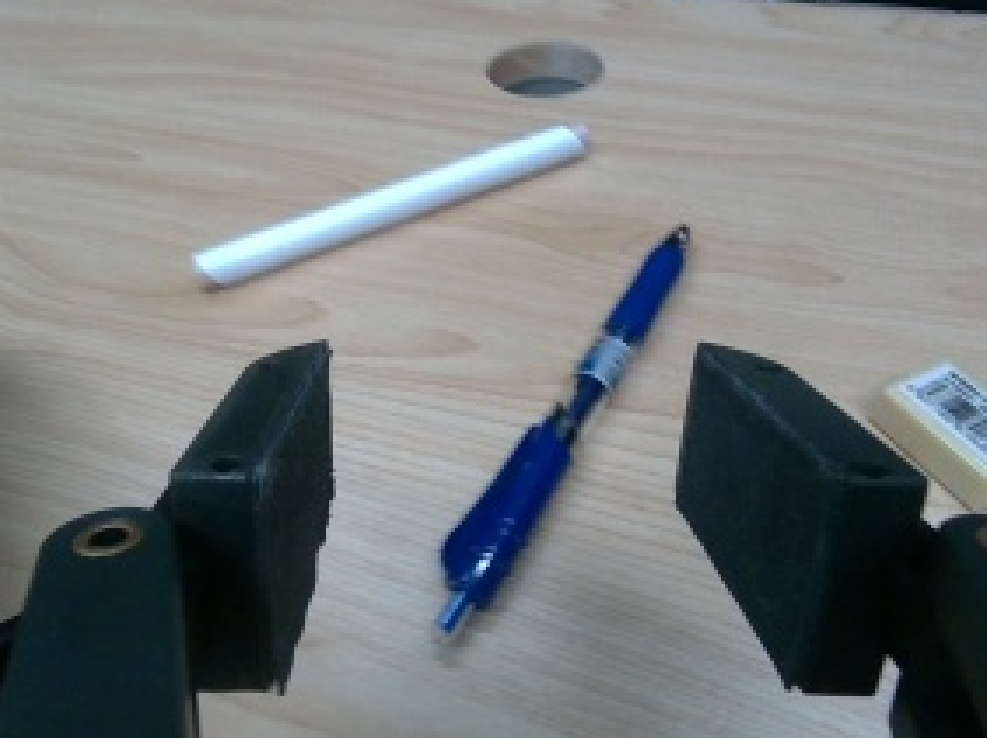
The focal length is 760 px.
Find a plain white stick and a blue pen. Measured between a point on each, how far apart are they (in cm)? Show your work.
Plain white stick: at (390, 208), depth: about 25.5 cm
Blue pen: at (568, 431), depth: about 18.5 cm
Difference in the image plane: about 8.4 cm
Depth difference = 25.5 - 18.5 = 7.0 cm
Total distance = sqrt(difference in the image plane^2 + depth difference^2) = sqrt(8.4^2 + 7.0^2) = 10.9 cm
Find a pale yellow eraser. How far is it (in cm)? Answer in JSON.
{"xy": [964, 435], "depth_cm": 17.1}
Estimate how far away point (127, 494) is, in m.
0.195
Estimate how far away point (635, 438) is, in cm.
19.3
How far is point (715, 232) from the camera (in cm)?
24.5
